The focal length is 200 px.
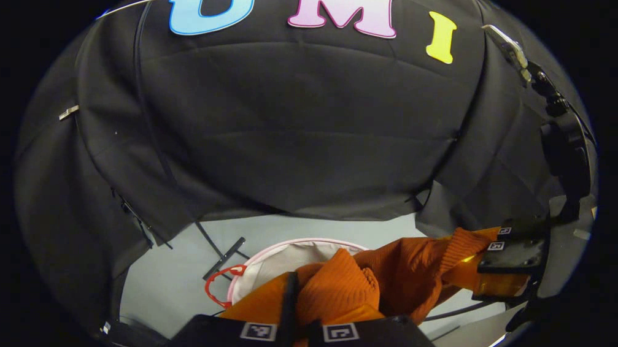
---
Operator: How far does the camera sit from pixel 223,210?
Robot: Roughly 85.1 cm
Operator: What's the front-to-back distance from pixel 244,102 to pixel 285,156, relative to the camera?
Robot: Roughly 15.6 cm
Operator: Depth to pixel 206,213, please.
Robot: Roughly 85.1 cm
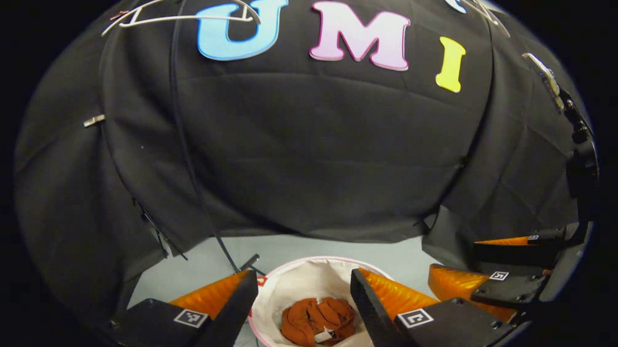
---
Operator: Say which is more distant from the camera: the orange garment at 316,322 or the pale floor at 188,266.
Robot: The pale floor
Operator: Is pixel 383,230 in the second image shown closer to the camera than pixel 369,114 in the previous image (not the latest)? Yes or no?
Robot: No
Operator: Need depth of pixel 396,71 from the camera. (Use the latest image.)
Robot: Roughly 50.8 cm
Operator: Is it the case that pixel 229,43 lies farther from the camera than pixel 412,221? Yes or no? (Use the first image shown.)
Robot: No
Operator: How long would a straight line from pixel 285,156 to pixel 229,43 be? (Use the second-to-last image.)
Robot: Roughly 46.4 cm
